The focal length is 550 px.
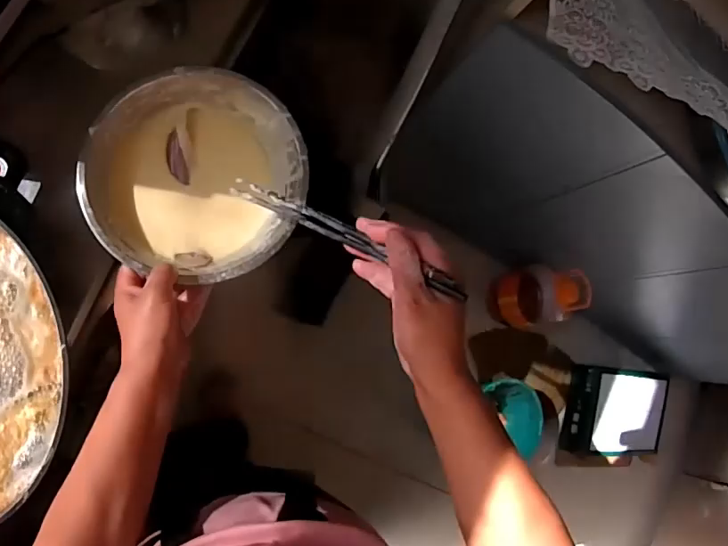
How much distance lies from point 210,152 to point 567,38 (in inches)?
21.02

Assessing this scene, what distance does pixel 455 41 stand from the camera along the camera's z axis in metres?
0.84

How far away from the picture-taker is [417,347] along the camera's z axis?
1.360ft

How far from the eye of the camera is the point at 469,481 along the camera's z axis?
410 millimetres

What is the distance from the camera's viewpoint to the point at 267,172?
0.59 m

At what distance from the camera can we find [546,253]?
1.55m

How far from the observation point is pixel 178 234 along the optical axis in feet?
1.82

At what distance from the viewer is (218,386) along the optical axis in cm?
143.1

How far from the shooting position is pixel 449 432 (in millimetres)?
413

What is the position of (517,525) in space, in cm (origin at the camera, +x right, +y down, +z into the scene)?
(13.2, 19.0, 38.8)

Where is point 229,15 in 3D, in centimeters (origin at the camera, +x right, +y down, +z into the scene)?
(-16.3, -35.4, 67.6)

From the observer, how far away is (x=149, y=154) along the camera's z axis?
54.8 centimetres

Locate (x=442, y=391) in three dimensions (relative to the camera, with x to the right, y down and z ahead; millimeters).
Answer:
(62, 88, 410)
